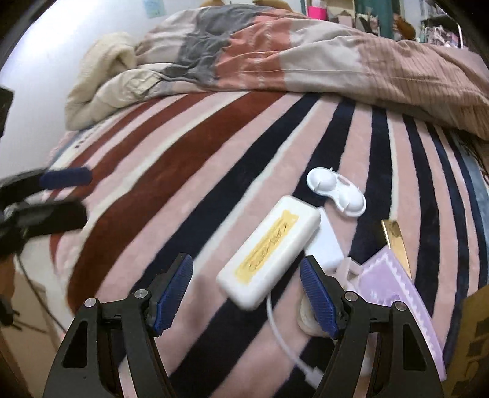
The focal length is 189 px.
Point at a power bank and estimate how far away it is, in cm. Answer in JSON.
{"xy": [269, 250], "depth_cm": 12.0}
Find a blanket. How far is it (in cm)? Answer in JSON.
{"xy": [183, 189], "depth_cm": 18.8}
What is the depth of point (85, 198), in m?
0.211
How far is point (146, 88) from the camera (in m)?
0.399
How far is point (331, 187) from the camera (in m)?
0.155
